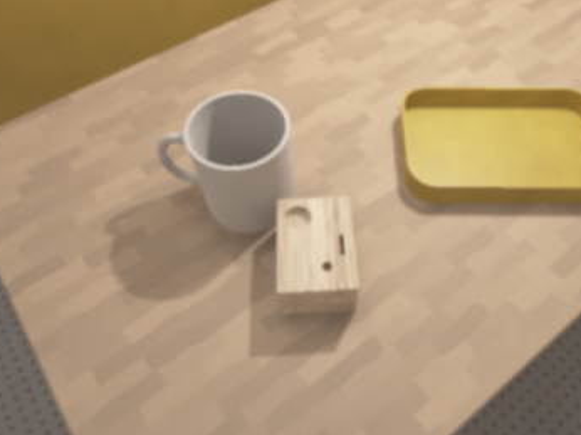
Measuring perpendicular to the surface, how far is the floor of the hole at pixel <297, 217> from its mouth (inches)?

0.3

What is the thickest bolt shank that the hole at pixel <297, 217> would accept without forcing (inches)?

1.0

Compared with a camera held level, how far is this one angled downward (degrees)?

58

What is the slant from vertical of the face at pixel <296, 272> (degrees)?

90

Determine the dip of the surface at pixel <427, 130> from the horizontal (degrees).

0

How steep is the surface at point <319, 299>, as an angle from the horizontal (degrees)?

90

